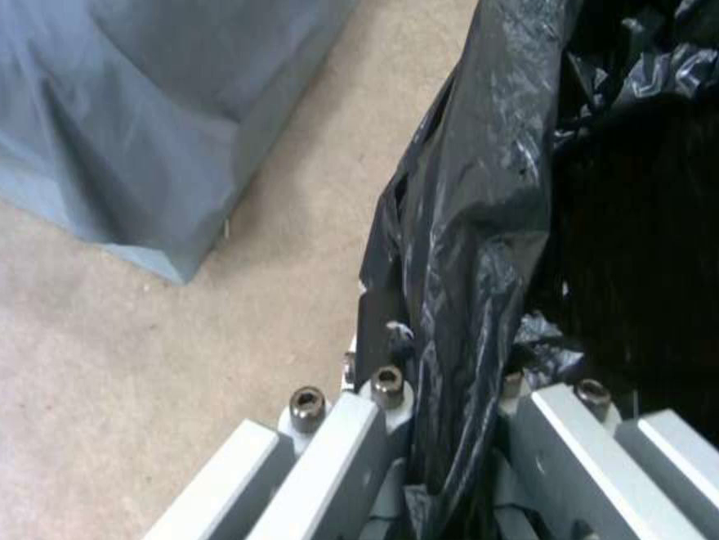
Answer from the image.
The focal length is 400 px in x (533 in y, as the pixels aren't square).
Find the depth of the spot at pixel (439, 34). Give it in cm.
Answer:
Around 71 centimetres.
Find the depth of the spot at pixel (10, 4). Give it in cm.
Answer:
Around 32 centimetres.
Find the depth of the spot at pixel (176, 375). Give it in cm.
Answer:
Around 49 centimetres.
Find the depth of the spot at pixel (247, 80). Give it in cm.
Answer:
Around 47 centimetres.
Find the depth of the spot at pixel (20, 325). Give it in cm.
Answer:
Around 56 centimetres.
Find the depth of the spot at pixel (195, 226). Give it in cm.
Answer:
Around 41 centimetres.
